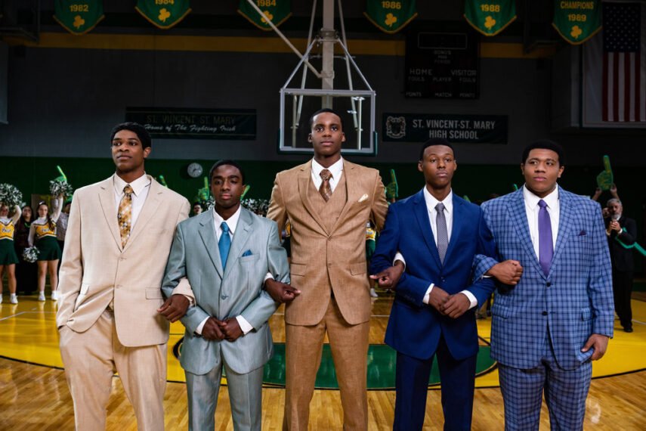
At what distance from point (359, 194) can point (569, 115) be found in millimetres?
9887

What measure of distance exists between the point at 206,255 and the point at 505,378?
1.42 meters

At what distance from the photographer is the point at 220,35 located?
1192 cm

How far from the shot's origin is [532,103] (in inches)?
473

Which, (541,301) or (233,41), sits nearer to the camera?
(541,301)

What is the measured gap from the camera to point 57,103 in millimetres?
11852

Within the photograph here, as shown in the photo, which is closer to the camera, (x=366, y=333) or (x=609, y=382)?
(x=366, y=333)

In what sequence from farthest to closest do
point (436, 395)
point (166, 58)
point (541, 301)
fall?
point (166, 58)
point (436, 395)
point (541, 301)

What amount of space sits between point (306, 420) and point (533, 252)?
128 centimetres

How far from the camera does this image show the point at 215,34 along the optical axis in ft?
39.1

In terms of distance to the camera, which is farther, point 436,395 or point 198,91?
point 198,91

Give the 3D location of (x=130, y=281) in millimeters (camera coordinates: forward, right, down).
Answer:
(2330, -837, 287)

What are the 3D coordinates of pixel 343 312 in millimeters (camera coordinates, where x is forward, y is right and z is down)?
(2488, 95, 451)

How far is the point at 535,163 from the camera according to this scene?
2.36m

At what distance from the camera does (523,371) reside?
2297mm

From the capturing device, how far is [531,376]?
7.50 ft

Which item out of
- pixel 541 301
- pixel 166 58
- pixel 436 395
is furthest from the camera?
pixel 166 58

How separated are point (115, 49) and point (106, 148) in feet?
7.19

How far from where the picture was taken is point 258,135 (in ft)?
39.3

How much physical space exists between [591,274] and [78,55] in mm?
12188

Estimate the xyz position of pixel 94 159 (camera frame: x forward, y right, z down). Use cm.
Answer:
(1190, -508, -125)

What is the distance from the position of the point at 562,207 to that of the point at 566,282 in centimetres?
33

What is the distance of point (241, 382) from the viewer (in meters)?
2.35
